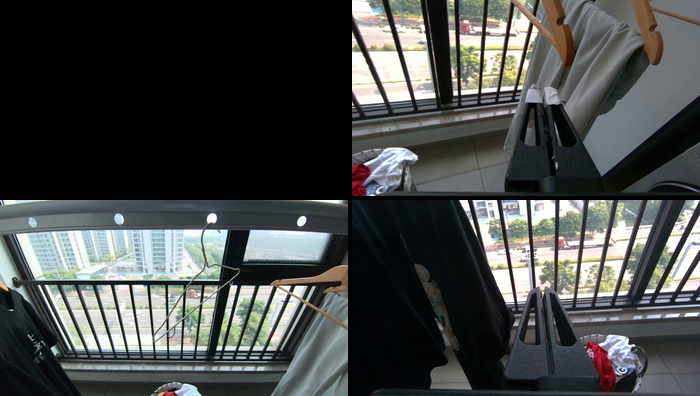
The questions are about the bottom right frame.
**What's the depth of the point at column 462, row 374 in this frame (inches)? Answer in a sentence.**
The distance between the lens and the point at column 462, row 374 is 43 in.

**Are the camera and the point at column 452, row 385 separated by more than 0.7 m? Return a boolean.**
True

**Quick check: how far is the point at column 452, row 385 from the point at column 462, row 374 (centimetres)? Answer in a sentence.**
The real-world distance between the point at column 452, row 385 and the point at column 462, row 374 is approximately 8 cm.

